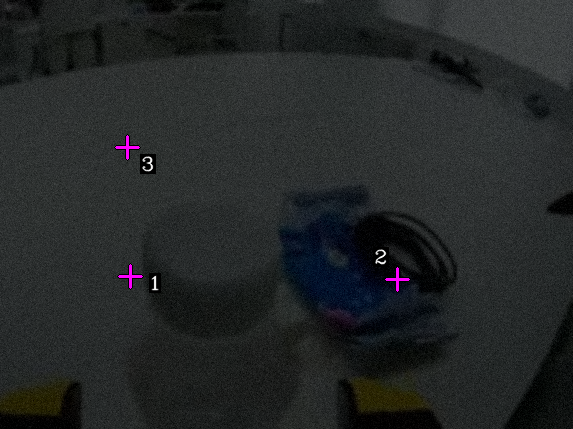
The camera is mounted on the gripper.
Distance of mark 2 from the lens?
29.2 cm
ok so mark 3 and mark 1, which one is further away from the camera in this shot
Mark 3
